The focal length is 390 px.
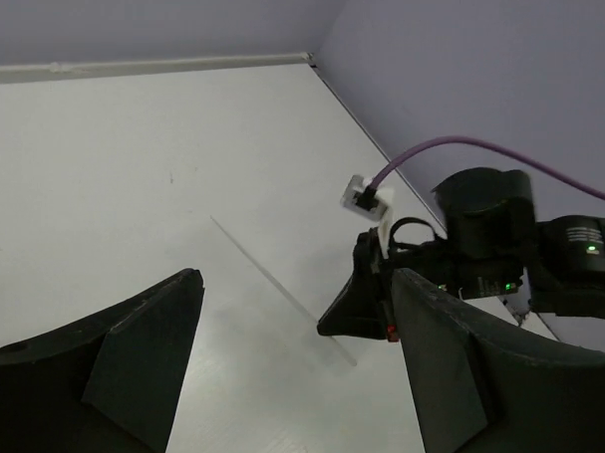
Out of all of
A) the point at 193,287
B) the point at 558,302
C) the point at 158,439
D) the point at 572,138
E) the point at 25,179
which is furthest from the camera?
the point at 572,138

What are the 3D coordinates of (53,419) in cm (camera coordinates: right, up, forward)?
(-4.2, -3.3, 6.6)

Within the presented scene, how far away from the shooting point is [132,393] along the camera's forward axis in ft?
0.306

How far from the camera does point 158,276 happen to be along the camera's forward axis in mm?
443

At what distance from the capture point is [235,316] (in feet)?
1.519

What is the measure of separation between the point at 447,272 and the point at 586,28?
51.1cm

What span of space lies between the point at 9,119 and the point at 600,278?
61.3cm

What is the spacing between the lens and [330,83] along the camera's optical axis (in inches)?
35.89

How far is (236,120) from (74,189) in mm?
285

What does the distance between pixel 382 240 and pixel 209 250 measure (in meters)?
0.231

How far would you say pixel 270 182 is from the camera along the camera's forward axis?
0.611 metres

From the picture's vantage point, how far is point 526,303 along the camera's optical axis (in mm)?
764

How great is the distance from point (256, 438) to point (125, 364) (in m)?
0.363

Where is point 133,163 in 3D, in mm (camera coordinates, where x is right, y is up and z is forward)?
(-218, 81, 507)

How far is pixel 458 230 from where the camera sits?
31.3cm

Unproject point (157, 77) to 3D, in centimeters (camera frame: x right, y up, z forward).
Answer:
(-22.7, 23.5, 61.8)

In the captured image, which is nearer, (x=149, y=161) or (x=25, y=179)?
(x=25, y=179)

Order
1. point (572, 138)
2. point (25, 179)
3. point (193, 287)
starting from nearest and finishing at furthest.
point (193, 287)
point (25, 179)
point (572, 138)

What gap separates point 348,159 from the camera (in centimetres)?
74.4

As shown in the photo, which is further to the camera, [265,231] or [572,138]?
[572,138]

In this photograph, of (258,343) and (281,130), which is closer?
(258,343)

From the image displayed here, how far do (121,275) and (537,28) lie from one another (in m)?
0.709

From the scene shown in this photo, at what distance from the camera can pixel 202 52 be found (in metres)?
0.700
